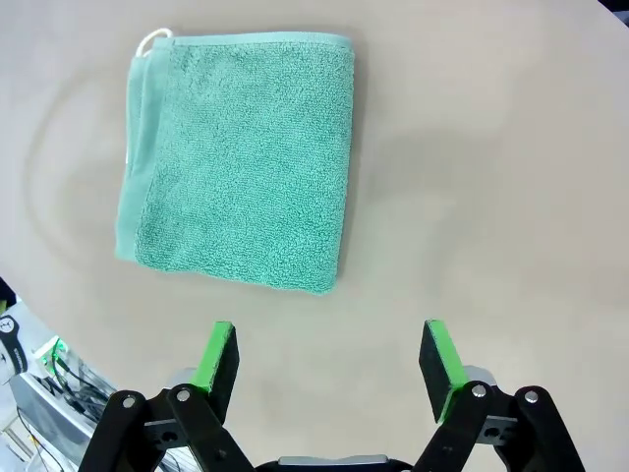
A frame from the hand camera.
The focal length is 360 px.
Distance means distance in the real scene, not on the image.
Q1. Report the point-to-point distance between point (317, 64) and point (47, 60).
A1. 31.9 centimeters.

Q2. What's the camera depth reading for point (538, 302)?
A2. 23.3 centimeters.

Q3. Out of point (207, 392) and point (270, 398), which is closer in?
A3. Point (207, 392).

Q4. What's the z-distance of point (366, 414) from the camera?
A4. 30.4 centimeters.

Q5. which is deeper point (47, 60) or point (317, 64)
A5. Point (47, 60).

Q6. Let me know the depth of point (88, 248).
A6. 32.8 centimeters.

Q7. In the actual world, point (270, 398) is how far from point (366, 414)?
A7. 9.4 centimeters.

